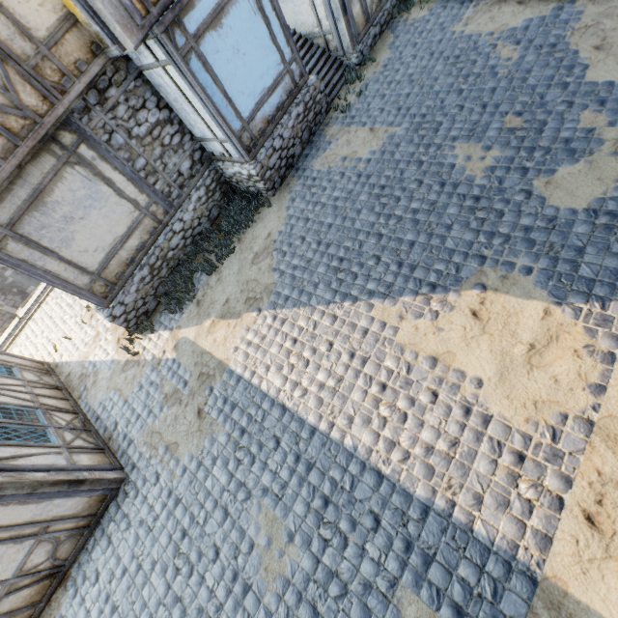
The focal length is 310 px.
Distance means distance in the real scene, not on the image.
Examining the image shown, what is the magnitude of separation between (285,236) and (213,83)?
11.4ft

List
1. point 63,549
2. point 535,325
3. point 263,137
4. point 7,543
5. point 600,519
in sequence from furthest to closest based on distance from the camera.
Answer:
1. point 263,137
2. point 63,549
3. point 7,543
4. point 535,325
5. point 600,519

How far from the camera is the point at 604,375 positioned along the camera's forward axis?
4062mm

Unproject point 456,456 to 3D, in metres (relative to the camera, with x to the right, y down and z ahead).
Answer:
(2.08, 2.08, 4.37)

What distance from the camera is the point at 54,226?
6516 millimetres

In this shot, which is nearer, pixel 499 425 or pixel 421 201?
pixel 499 425

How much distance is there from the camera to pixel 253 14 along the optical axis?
671cm

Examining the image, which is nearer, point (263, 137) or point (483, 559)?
point (483, 559)

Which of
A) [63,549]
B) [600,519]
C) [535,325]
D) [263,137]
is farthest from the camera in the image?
[263,137]

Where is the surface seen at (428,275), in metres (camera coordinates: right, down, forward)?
(2.19, -0.61, 5.67)

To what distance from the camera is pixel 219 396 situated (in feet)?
21.3

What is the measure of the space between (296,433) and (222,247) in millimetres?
5227

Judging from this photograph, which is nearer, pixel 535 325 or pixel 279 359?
pixel 535 325

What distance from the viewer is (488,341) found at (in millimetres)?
4805

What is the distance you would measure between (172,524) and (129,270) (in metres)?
5.82

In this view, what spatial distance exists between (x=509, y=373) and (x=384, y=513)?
107 inches

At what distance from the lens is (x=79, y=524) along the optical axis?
615 cm

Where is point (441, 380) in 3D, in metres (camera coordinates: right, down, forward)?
(2.08, 1.13, 4.85)

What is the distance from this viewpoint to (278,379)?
6.08 meters

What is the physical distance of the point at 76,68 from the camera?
556cm

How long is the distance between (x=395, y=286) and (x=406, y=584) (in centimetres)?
444

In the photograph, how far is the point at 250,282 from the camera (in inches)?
296

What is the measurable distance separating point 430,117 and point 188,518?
9914 millimetres
